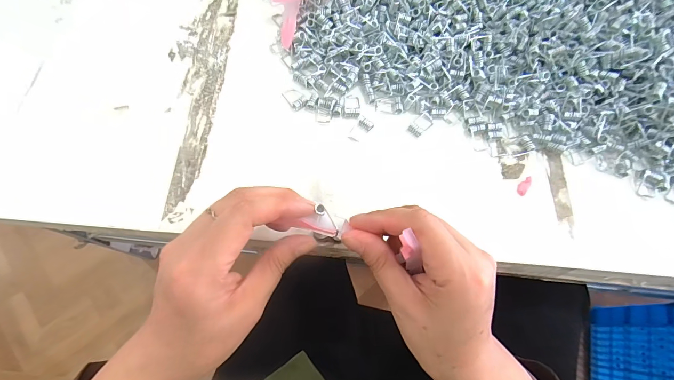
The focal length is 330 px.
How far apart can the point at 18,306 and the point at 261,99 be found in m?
1.07

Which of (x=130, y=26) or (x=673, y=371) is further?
(x=673, y=371)

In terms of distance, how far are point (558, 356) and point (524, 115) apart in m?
0.24

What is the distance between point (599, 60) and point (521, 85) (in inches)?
2.68

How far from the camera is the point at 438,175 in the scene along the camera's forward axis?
0.902ft

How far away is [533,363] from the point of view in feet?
0.80

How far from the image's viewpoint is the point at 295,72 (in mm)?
298

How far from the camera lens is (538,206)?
0.27 m

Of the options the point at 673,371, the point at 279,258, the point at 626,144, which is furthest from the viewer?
the point at 673,371

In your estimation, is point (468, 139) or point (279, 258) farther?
point (468, 139)

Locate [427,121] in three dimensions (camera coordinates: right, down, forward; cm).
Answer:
(7.9, -6.0, 28.8)

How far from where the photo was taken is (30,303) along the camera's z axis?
0.90m

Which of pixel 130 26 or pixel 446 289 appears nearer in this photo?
pixel 446 289

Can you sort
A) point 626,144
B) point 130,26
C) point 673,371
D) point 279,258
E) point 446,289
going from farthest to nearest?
point 673,371
point 130,26
point 626,144
point 279,258
point 446,289

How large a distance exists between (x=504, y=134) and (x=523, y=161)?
0.03 meters

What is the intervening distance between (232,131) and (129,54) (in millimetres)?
130

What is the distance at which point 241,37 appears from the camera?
12.52 inches

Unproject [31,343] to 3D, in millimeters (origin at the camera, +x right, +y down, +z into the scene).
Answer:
(-808, 405, 871)

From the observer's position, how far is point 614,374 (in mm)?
842

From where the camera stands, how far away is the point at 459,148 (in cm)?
28.1

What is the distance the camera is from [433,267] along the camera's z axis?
0.17 meters

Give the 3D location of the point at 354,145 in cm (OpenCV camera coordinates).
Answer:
(1.5, -3.8, 27.8)

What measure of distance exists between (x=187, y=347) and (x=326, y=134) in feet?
0.60
